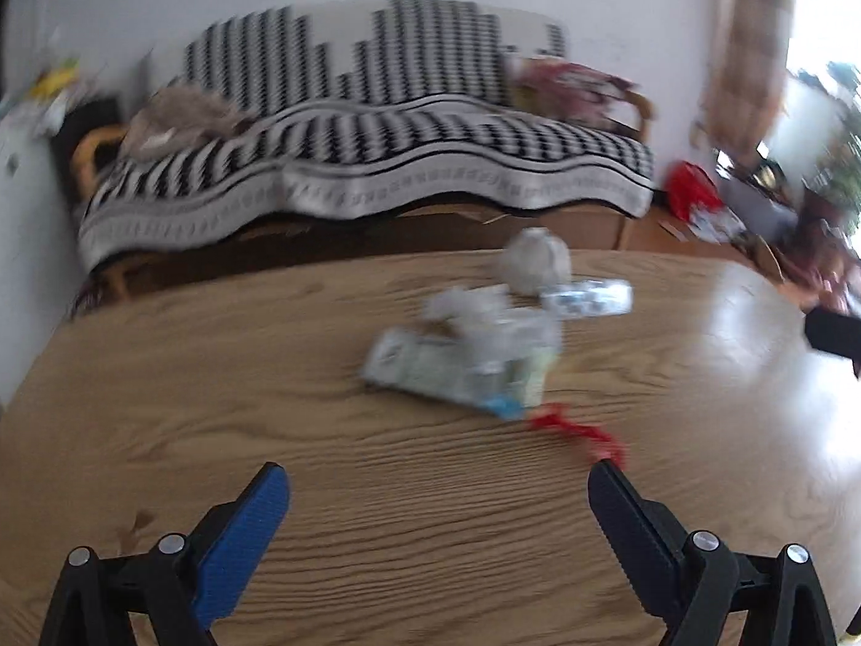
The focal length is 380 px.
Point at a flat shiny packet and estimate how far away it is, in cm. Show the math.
Position in the image: (587, 299)
Opposite edges: (584, 279), (588, 317)
Apparent size = √((588 − 584)² + (317 − 279)²) = 38 px
True size ≈ 3.6 cm
Depth = focal length × true size / apparent size = 380 × 3.6 / 38 = 36.0 cm
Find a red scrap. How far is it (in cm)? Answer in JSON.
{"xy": [553, 418], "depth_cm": 25.5}
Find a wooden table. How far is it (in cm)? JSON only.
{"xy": [186, 390], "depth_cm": 26.6}
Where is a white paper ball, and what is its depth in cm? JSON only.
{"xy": [534, 261], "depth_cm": 34.4}
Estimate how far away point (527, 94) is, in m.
1.069
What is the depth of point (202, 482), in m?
0.212
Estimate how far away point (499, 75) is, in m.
1.087
